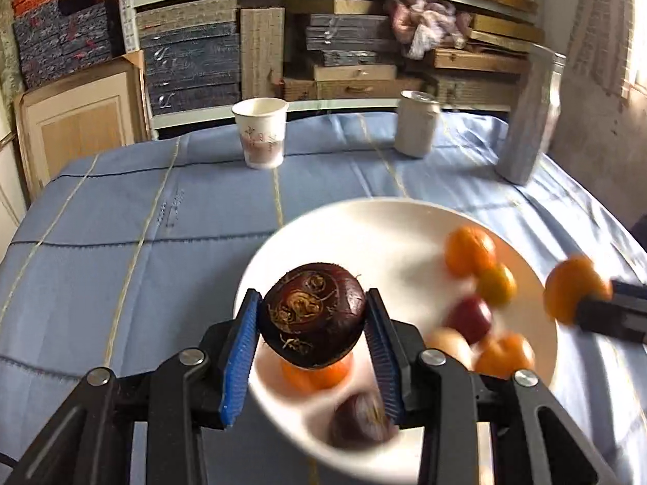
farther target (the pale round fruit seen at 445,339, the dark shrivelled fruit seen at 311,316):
the pale round fruit
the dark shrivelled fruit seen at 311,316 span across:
4.0 cm
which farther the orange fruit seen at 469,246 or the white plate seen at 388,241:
the white plate
